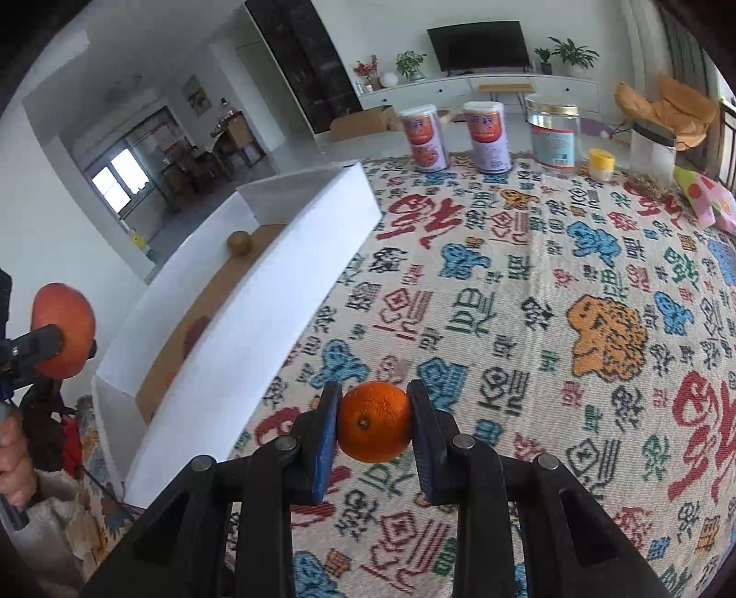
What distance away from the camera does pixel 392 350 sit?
0.270 metres

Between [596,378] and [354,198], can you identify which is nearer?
[596,378]

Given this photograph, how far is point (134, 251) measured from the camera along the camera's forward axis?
2326 mm

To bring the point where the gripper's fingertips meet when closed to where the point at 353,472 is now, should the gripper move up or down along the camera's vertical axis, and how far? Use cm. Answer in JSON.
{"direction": "down", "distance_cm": 9.3}

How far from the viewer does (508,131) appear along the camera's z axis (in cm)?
158.6

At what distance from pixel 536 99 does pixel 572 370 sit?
1.286 feet

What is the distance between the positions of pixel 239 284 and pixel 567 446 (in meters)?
0.317

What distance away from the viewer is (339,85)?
231.4 cm

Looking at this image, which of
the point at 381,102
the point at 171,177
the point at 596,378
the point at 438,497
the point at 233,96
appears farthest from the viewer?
the point at 171,177

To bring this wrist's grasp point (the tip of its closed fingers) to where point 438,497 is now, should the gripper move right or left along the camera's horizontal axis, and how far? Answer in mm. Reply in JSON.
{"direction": "right", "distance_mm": 17}

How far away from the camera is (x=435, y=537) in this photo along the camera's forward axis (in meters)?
0.157

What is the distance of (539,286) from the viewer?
0.247 m

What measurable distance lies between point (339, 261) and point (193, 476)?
31.8cm

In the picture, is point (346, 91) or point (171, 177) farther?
point (171, 177)

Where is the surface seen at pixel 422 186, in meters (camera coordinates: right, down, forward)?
(0.085, -0.218, 0.433)

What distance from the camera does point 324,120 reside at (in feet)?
9.072

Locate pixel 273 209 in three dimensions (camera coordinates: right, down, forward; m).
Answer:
(-0.189, -0.204, 0.492)

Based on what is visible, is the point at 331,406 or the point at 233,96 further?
the point at 233,96

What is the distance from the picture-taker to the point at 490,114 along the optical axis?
0.312 m

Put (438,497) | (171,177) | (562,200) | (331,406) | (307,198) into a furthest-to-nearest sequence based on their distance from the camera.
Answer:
(171,177) → (307,198) → (562,200) → (331,406) → (438,497)

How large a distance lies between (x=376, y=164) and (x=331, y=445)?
60.1 cm

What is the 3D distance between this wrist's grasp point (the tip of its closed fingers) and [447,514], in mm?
126

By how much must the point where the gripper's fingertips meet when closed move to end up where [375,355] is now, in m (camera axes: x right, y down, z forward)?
(0.002, 0.001, 0.144)

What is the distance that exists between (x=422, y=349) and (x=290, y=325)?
0.147 m

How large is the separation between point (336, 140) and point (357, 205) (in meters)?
2.892

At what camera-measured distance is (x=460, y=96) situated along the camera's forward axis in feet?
6.354

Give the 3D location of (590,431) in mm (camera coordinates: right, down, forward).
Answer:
(169, 89, 157)
